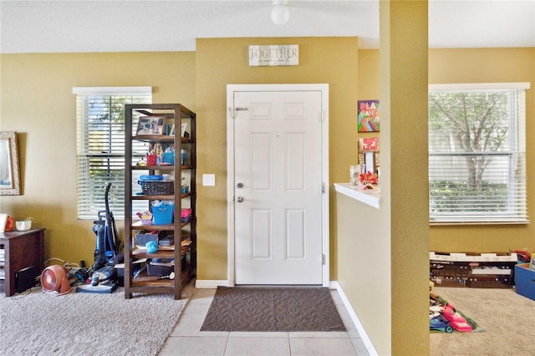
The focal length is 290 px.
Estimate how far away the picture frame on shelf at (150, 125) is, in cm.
281.4
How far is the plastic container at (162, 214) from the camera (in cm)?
274.6
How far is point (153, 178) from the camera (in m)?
2.78
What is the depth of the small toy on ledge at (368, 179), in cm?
234.2
